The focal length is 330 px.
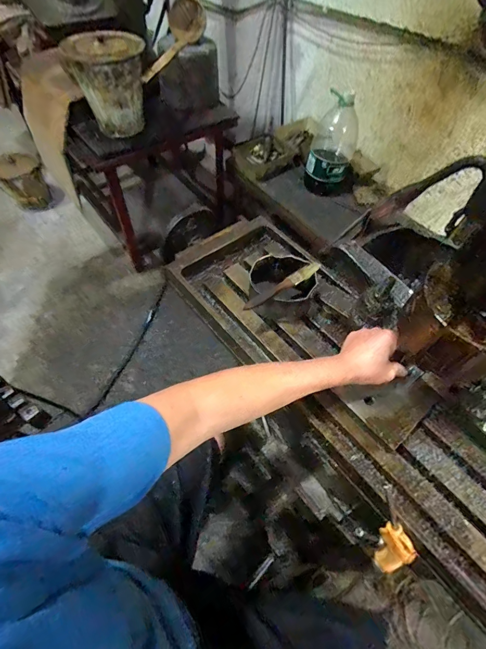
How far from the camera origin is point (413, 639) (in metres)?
0.984

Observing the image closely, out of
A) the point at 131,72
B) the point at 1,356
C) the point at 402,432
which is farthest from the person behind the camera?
the point at 1,356

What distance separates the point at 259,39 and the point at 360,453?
1.998 m

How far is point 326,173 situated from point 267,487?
1241 millimetres

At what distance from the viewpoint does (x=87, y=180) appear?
6.076 feet

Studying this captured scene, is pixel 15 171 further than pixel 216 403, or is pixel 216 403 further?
pixel 15 171

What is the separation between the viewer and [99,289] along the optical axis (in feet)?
5.291

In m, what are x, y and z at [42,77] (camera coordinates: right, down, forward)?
(-0.759, -0.937, 1.256)

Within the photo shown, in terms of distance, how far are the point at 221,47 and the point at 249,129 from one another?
1.343ft

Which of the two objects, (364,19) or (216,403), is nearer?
(216,403)

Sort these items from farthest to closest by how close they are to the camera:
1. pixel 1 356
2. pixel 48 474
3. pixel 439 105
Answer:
pixel 1 356 → pixel 439 105 → pixel 48 474

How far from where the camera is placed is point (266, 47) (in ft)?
5.527

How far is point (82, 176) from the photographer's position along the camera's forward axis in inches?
72.55

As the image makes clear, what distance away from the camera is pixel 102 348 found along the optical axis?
152.5 centimetres

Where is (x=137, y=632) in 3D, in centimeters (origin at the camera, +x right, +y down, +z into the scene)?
(-9.4, 27.3, 29.4)

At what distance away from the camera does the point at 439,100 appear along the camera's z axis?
1.337 meters

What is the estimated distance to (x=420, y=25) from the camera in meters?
1.248

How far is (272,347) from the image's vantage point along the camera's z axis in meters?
0.535

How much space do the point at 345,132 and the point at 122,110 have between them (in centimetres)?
82.3

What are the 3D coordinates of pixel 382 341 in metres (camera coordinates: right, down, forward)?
(0.185, 0.022, 0.439)

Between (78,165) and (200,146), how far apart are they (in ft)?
2.670

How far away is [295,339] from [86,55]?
46.69 inches

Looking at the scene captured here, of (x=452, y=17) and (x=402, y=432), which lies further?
(x=452, y=17)
